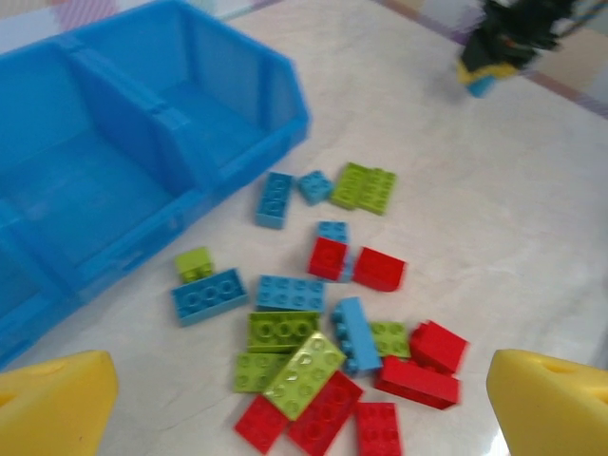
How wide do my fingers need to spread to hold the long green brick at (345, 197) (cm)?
2.7cm

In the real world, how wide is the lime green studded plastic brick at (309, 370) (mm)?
33mm

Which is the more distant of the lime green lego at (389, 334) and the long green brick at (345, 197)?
the long green brick

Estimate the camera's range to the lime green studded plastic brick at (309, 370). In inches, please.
11.6in

